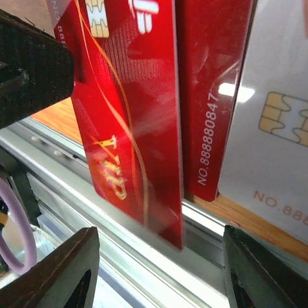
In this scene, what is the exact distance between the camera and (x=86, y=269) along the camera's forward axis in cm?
8.6

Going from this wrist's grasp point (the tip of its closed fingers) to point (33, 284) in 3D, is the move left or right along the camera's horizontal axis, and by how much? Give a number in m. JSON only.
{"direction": "left", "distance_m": 0.030}

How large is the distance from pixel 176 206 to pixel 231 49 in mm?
50

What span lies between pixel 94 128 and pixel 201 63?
5.3 cm

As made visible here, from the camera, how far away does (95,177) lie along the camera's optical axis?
11.6 centimetres

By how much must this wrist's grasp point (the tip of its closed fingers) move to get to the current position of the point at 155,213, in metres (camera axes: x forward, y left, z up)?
(-0.002, 0.002, 0.011)

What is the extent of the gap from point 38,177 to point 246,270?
14.9cm

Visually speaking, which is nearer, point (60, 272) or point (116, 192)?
point (60, 272)

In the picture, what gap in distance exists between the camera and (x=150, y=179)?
85mm

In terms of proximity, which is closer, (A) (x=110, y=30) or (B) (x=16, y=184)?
(A) (x=110, y=30)

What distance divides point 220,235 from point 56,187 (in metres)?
0.103

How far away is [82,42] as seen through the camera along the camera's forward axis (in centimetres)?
7.7

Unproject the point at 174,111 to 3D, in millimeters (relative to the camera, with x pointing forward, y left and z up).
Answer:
(65, -5, 11)

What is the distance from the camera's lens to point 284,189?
5.5 centimetres

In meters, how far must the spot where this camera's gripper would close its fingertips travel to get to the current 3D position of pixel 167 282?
0.031

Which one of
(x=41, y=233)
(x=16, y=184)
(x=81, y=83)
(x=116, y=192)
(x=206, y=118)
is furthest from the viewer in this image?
(x=41, y=233)

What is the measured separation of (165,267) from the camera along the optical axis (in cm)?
10.8

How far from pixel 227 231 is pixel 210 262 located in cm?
2.6

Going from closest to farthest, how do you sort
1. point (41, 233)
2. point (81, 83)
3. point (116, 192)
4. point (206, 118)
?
point (206, 118)
point (81, 83)
point (116, 192)
point (41, 233)

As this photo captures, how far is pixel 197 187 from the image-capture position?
7.4cm

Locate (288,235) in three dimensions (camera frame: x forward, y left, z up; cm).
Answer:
(6.2, -3.4, -2.0)

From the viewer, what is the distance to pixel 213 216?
4.08 inches

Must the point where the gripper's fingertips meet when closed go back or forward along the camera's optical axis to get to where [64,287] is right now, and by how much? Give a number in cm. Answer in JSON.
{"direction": "back", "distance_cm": 2.6}

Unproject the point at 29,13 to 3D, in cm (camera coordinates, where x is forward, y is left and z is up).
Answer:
(9.3, 4.6, 5.2)

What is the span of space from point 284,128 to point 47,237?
0.211m

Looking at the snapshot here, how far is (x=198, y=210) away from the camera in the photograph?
0.356 feet

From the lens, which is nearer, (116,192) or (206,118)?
(206,118)
